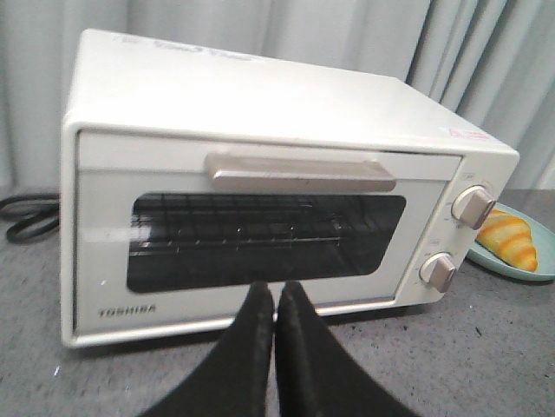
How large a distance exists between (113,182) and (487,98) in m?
0.643

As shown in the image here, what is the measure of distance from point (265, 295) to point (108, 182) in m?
0.196

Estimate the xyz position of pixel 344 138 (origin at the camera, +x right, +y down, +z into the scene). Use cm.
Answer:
(4.7, -3.7, 29.8)

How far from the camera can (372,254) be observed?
0.384 metres

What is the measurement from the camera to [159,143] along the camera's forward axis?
26.0cm

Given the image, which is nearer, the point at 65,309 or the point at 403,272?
the point at 65,309

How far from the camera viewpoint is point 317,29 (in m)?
0.542

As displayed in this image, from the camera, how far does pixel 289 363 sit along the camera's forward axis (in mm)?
79

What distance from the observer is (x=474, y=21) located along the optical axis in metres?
0.655

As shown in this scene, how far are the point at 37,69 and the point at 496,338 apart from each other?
57.6 centimetres

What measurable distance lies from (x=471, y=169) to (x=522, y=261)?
0.301 meters

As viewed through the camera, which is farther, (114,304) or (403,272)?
(403,272)

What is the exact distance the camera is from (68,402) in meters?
0.307

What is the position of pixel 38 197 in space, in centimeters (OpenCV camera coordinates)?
(-26.5, 0.7, 47.7)

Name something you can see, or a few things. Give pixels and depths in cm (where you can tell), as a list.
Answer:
- black power cord [26,217]
- oven door handle [298,171]: 27.7 cm

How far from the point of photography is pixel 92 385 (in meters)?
0.321

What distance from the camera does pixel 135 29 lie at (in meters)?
0.495

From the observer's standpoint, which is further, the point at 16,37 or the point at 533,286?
the point at 533,286
